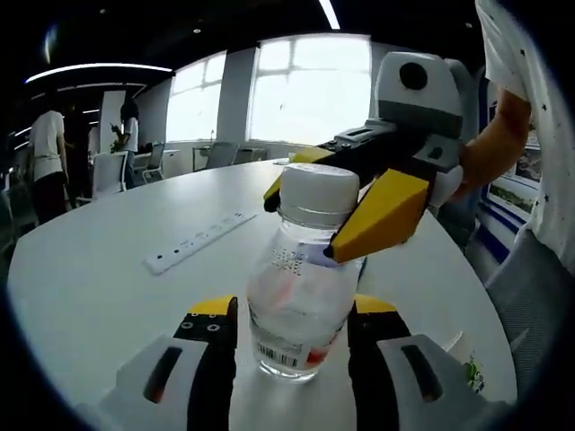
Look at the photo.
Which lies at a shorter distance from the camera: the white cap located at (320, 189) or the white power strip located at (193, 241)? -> the white cap
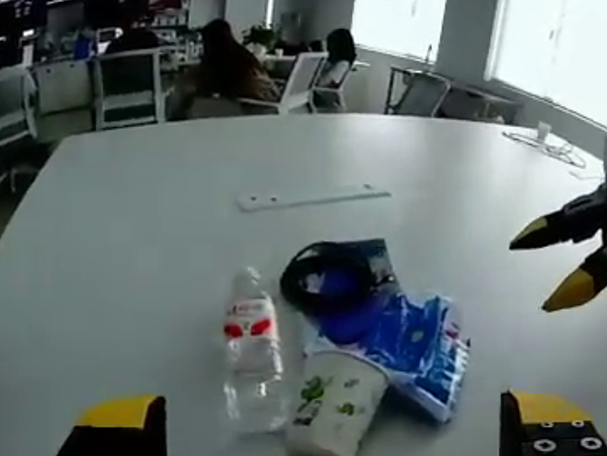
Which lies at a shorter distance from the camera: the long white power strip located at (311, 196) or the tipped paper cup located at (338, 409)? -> the tipped paper cup
